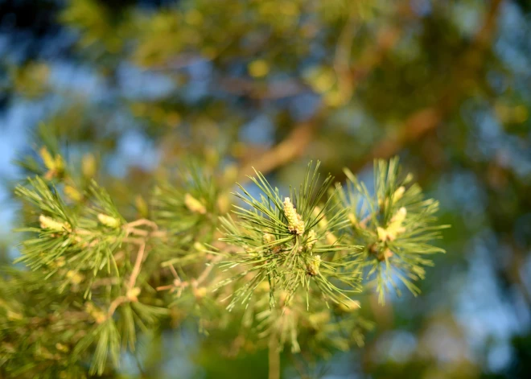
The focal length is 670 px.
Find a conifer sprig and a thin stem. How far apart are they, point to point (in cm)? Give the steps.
Conifer sprig: at (289, 243), depth ≈ 42.2 cm
Thin stem: at (137, 265), depth ≈ 47.9 cm
Difference across the image ≈ 10.9 cm
Depth difference = 47.9 - 42.2 = 5.7 cm
Distance = √(difference across the image² + depth difference²) = √(10.9² + 5.7²) = 12.3 cm
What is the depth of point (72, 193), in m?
0.525
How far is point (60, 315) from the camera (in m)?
0.514
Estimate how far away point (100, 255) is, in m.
0.457
